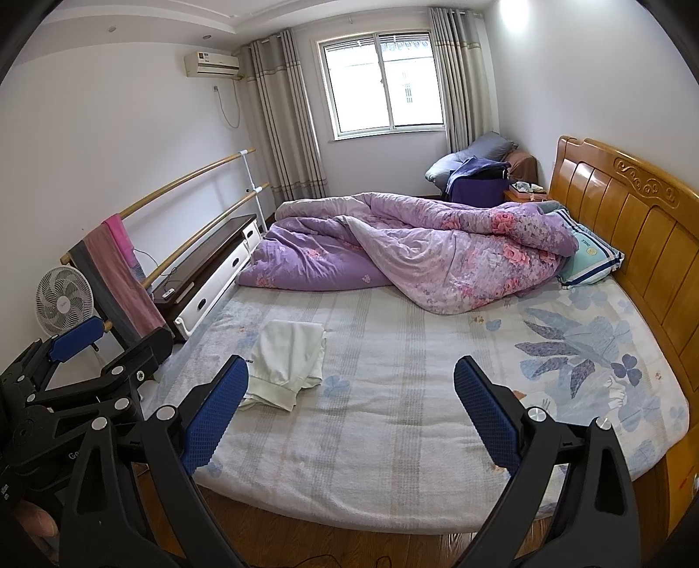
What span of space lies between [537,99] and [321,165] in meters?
2.552

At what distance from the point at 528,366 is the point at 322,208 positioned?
1340mm

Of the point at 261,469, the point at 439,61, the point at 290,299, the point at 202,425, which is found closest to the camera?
the point at 202,425

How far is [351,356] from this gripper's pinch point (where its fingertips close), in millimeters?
753

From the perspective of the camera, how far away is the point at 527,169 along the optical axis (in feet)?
6.081

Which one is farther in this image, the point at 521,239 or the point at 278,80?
the point at 278,80

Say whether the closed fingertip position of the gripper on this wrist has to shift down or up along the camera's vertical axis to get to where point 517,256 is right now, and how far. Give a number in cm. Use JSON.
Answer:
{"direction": "up", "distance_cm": 14.5}

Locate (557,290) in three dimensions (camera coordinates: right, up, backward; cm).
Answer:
(88.6, -2.7, -89.0)

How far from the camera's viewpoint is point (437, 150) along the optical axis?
2805 mm

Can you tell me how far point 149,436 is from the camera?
6.9 centimetres

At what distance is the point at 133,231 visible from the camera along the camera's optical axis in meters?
1.493

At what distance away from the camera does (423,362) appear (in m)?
0.780

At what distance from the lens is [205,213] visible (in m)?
2.319

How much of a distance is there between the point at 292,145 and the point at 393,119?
1.293 metres

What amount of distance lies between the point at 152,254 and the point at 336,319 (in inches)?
66.27

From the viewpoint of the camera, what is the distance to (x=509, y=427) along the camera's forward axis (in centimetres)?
8.3

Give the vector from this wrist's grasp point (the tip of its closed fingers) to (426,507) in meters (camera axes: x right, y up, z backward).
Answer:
(0.173, -0.466, -0.303)

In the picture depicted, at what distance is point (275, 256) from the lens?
1.308 m

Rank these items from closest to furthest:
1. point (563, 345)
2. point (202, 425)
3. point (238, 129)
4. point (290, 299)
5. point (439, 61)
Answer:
point (202, 425) < point (563, 345) < point (290, 299) < point (439, 61) < point (238, 129)

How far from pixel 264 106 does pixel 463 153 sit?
2.423m

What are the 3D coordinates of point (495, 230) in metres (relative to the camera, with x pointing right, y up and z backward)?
(0.610, 0.221, -0.990)

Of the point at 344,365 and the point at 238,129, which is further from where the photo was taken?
the point at 238,129

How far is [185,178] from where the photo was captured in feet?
5.432

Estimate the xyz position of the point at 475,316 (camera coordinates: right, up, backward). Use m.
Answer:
(0.460, -0.118, -0.896)

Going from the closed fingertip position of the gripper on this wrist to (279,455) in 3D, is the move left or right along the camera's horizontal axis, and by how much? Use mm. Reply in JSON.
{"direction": "left", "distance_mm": 187}

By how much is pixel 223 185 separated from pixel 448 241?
2.480 m
